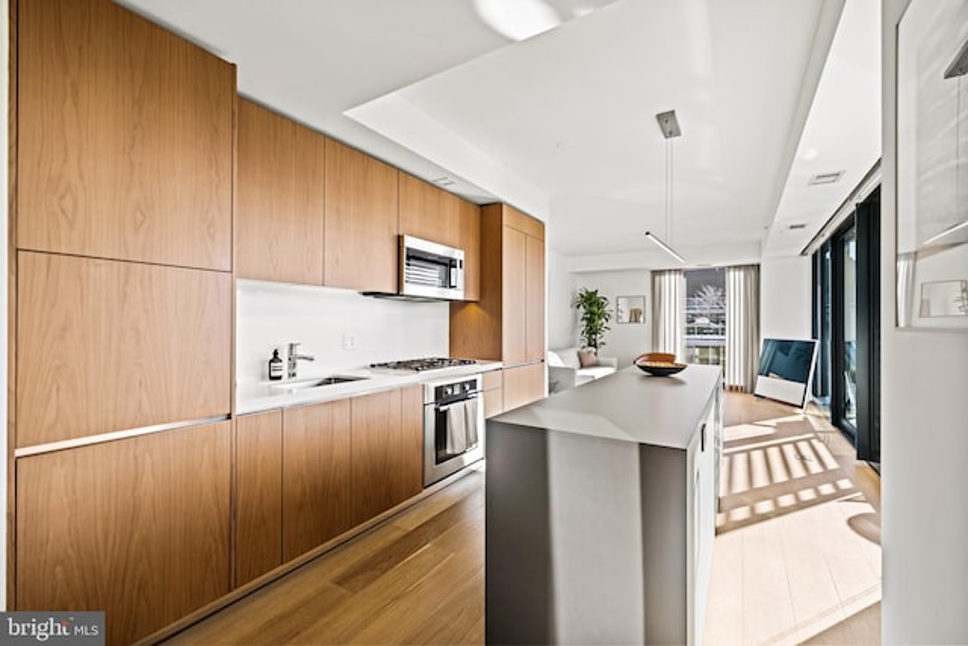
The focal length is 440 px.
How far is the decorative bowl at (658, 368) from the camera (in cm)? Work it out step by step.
Opposite edges: (636, 366), (687, 366)
Real span ≈ 30.3 cm
Span in pixels = 687 − 636 = 51 px
Distance from the camera = focal length × real span ÷ span in pixels = 440 × 30.3 ÷ 51 = 261.4 cm
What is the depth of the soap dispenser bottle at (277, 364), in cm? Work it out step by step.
Opposite edges: (276, 348), (276, 380)
Real span ≈ 19.6 cm
Span in pixels = 380 − 348 = 32 px
Distance from the camera = focal length × real span ÷ span in pixels = 440 × 19.6 ÷ 32 = 269.5 cm
